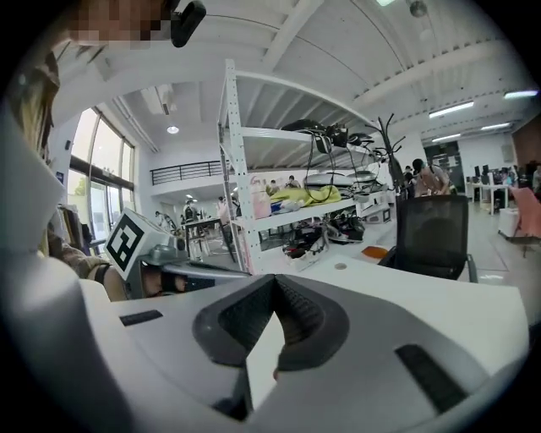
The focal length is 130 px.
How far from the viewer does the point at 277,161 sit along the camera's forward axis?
108.0 centimetres

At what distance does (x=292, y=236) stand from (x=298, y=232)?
2.77 inches

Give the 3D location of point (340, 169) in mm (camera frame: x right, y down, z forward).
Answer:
(931, -621, 1657)

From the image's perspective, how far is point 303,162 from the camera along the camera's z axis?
1.227 metres

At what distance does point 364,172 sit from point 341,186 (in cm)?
67.9

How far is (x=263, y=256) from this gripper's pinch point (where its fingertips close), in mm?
1015

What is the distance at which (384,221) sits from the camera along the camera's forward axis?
131.0 centimetres

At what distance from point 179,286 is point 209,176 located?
6.803 m

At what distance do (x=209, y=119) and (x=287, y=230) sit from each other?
580.6 centimetres

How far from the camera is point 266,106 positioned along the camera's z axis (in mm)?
843

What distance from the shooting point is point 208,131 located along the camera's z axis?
536.0cm

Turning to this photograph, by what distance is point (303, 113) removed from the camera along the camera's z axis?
3.282ft

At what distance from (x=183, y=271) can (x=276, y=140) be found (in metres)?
0.681

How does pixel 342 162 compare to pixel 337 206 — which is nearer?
pixel 337 206

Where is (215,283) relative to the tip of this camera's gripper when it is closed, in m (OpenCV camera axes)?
(-0.056, 0.022, 0.012)

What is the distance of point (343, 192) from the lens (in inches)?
35.48

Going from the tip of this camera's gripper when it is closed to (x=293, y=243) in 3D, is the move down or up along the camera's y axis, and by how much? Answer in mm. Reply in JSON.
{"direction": "down", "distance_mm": 190}

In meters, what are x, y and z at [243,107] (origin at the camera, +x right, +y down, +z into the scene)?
(-0.248, -0.820, 0.814)

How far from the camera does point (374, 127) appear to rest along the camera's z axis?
92.9 centimetres

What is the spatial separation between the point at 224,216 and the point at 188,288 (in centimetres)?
245.6

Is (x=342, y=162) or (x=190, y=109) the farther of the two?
(x=190, y=109)

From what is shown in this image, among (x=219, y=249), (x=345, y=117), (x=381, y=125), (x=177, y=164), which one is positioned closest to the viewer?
(x=381, y=125)

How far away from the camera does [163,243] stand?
0.456 feet

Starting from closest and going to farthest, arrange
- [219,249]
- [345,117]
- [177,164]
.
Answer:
[345,117] → [219,249] → [177,164]

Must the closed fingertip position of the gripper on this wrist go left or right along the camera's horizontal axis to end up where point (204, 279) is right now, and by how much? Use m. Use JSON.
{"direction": "left", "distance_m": 0.066}

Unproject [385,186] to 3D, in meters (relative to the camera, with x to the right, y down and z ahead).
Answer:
(1.217, -0.292, 1.128)

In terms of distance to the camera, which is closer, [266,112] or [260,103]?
[260,103]
